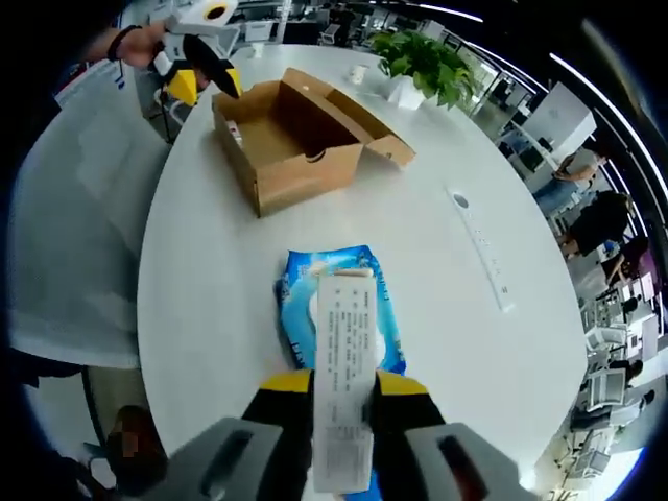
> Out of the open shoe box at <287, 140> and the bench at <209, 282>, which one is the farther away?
The open shoe box, it's more distant.
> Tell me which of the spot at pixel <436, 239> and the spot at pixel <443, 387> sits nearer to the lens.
The nearer one is the spot at pixel <443, 387>.
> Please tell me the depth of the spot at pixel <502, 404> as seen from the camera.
About 254 millimetres from the camera.
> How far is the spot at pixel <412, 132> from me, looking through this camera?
Depth: 510 millimetres.
